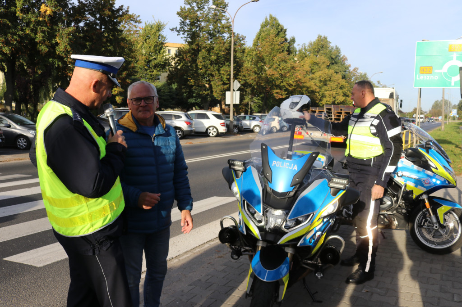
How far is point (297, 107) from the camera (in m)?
3.893
